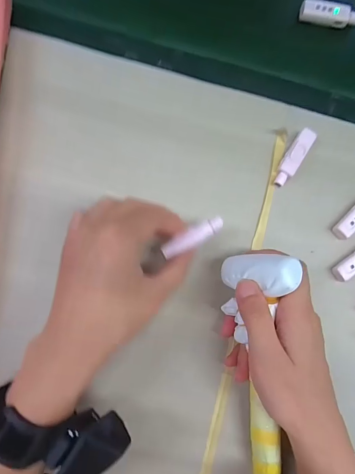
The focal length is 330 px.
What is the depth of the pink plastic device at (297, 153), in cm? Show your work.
Edges: (311, 129), (276, 186)
Actual size ≈ 6.1 cm
Size in pixels = √((311 − 276)² + (186 − 129)²) = 67 px
Distance = focal length × actual size ÷ size in pixels = 330 × 6.1 ÷ 67 = 30.0 cm
